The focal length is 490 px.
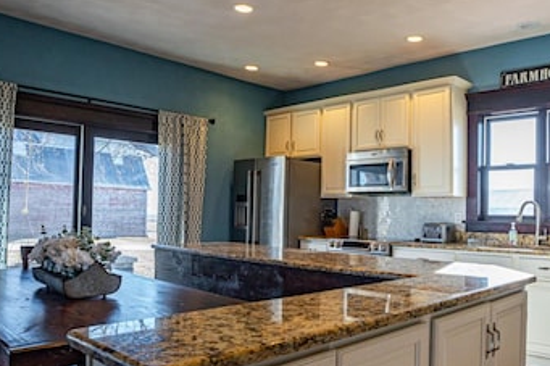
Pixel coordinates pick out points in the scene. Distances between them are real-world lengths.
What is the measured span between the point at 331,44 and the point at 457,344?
357 cm

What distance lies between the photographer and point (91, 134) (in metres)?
4.96

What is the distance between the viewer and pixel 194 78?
223 inches

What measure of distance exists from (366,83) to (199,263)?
3186mm

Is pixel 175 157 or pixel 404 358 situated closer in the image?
pixel 404 358

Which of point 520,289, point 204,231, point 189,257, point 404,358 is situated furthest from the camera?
point 204,231

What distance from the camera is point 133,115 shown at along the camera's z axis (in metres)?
5.18

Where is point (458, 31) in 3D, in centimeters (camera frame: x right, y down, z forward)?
(157, -129, 400)

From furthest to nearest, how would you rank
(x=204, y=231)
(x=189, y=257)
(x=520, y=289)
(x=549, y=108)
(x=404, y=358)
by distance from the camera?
(x=204, y=231)
(x=549, y=108)
(x=189, y=257)
(x=520, y=289)
(x=404, y=358)

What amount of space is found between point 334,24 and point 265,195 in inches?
80.4

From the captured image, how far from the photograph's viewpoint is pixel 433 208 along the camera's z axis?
15.4 ft

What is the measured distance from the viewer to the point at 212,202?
574 centimetres

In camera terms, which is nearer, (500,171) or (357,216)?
(500,171)

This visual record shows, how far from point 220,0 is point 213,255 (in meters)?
1.95

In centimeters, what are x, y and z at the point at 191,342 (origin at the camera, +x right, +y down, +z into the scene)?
(-16, 32, 101)

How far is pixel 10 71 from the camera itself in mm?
4519

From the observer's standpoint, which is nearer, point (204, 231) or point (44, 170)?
point (44, 170)

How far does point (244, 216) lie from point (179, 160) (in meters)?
0.92

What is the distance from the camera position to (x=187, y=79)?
5600 millimetres

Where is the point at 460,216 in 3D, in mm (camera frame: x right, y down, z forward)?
(1796, 328, 4463)

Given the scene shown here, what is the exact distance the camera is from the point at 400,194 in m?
4.62

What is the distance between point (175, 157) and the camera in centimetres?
534

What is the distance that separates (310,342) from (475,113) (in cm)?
392
